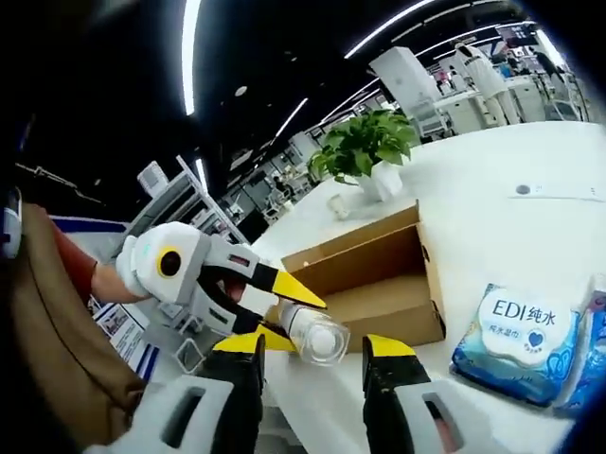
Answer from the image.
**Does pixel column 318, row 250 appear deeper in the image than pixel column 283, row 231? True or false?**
False.

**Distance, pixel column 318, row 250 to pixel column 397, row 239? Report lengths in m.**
0.275 metres.

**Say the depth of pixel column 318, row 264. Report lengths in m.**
0.393 metres.

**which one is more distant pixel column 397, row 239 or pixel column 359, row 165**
Pixel column 359, row 165.

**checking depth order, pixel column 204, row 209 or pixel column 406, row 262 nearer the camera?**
Pixel column 406, row 262.

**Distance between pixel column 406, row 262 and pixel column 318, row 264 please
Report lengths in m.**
0.168 metres.

